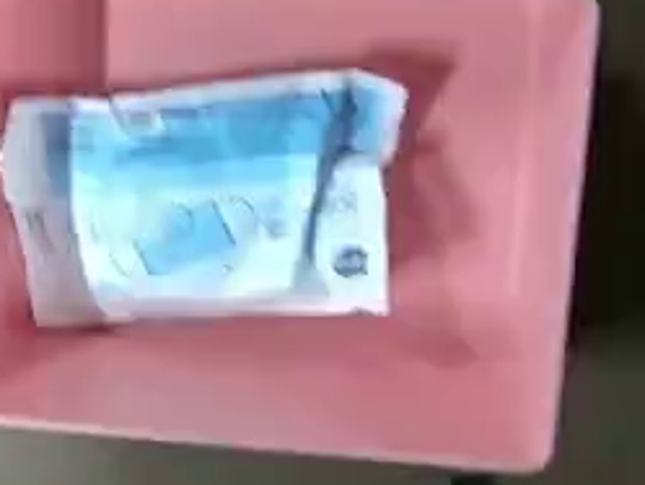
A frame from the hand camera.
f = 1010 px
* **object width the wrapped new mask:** 14.1 cm
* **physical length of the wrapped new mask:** 22.1 cm
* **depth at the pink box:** 54.5 cm
